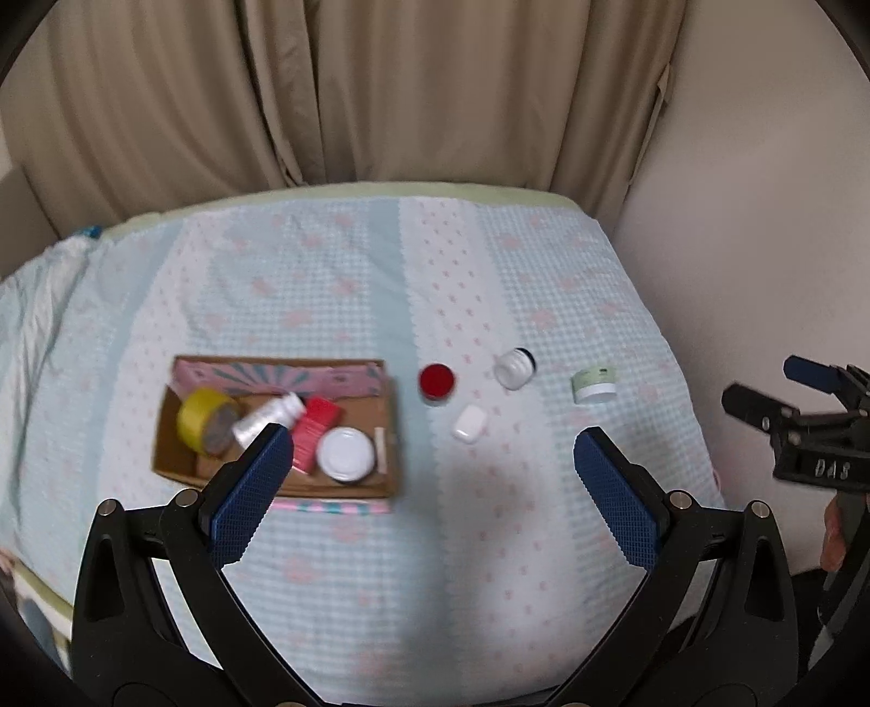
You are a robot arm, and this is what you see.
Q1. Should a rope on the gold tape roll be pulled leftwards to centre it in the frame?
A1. no

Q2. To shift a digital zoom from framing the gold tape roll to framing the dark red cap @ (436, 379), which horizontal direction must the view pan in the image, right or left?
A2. right

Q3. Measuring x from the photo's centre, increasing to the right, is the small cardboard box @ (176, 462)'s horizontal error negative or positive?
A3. negative

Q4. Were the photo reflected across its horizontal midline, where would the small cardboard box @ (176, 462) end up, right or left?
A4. left

